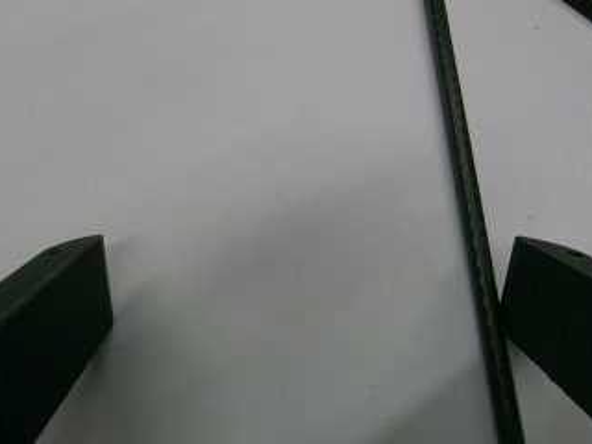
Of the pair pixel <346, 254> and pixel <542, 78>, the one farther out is pixel <542, 78>.
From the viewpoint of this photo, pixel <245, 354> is 9.6 cm away.
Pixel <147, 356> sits 9.5 cm from the camera.
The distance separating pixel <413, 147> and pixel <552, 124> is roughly 4.4 cm.
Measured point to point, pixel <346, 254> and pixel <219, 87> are 6.7 cm apart.
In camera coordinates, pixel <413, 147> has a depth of 12.2 cm.
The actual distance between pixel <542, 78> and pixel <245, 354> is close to 12.7 cm.
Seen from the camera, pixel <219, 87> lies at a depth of 12.8 cm.
